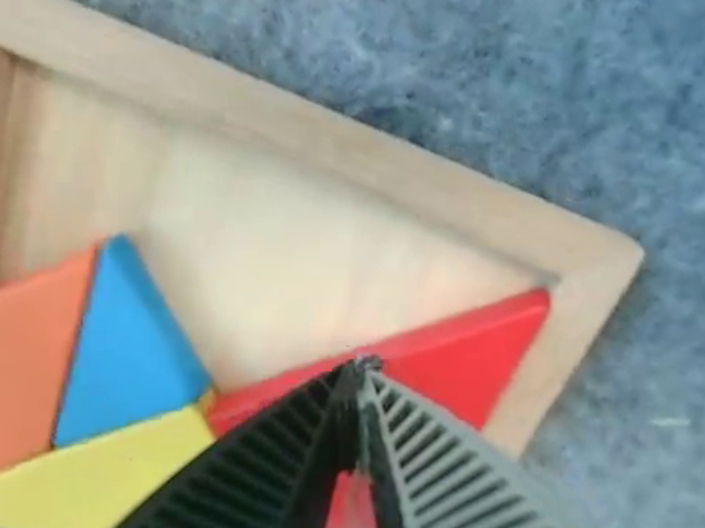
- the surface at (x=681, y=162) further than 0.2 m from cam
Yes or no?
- no
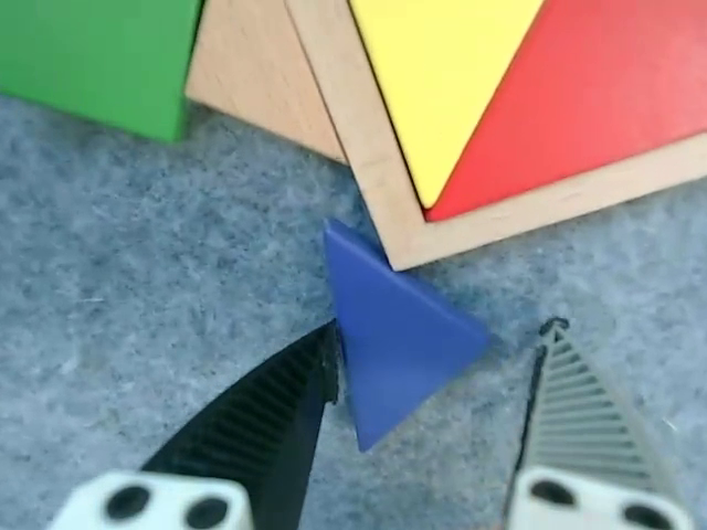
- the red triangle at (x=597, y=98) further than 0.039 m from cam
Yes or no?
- yes
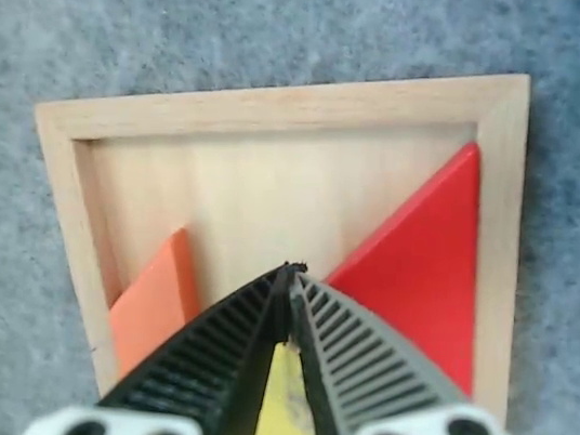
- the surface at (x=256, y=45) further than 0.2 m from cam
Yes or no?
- no
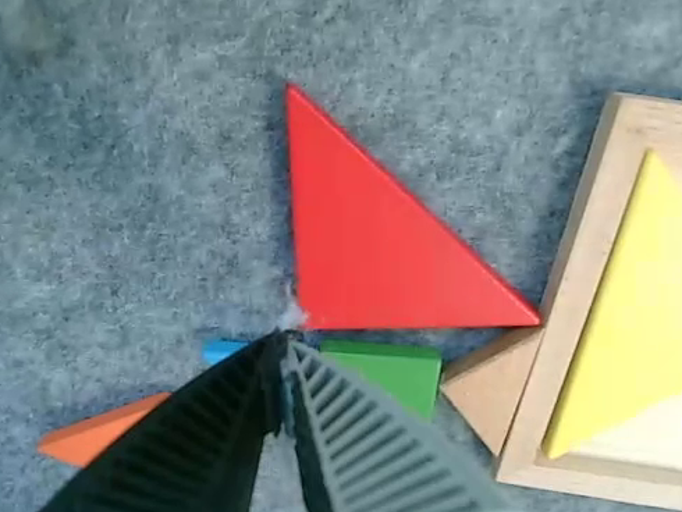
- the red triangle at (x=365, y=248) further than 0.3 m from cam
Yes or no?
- no
